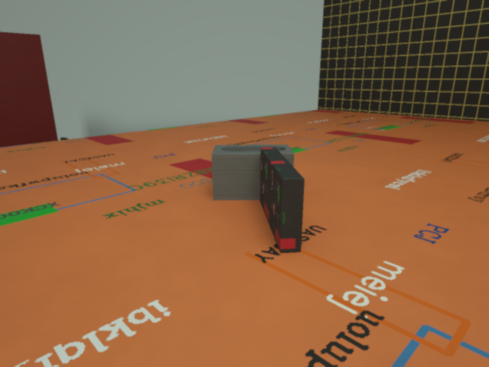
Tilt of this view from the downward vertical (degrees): 73°
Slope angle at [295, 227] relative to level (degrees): 90°
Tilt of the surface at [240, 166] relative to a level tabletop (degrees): 90°
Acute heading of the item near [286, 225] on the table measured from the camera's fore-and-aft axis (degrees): 5°
